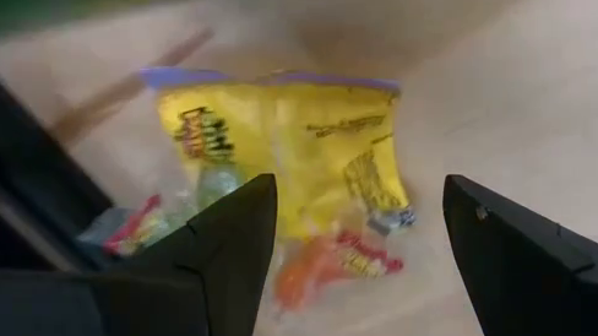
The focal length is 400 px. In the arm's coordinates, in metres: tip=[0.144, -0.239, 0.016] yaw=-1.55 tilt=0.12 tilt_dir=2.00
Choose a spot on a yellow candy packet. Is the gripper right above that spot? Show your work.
Yellow candy packet: at (283, 152)
Where the gripper would land: (367, 156)
Gap right in the image ≈ -0.027 m
Gap up in the image ≈ 0.002 m
Image right, in the arm's axes = (cos(yaw), sin(yaw)) = (cos(-1.55), sin(-1.55)) = (0.021, -1.000)
Image up, in the arm's axes = (-sin(yaw), cos(yaw)) = (1.000, 0.021)
Move = gap right × image right + gap up × image up = -0.027 × (0.021, -1.000) + 0.002 × (1.000, 0.021) = (0.001, 0.027) m
New position = tip + move = (0.144, -0.239) + (0.001, 0.027) = (0.145, -0.212) m
Length of the move = √(0.001² + 0.027²) = 0.027 m
Lined up (within 0.02 m)? 0.027 ≥ 0.02, so no
